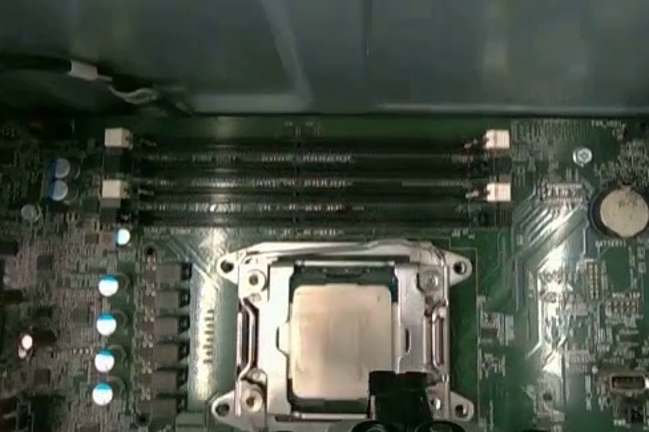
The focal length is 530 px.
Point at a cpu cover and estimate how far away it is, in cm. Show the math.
Pixel: (342, 262)
Opposite edges: (238, 338), (449, 336)
Apparent span = √((449 − 238)² + (338 − 336)²) = 211 px
Actual span ≈ 8.3 cm
Depth = focal length × actual span ÷ apparent span = 530 × 8.3 ÷ 211 = 20.8 cm
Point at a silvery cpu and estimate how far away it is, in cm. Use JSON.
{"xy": [338, 336], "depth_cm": 20.3}
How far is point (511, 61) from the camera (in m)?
0.17
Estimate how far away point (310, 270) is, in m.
0.21
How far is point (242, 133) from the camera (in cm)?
21.9
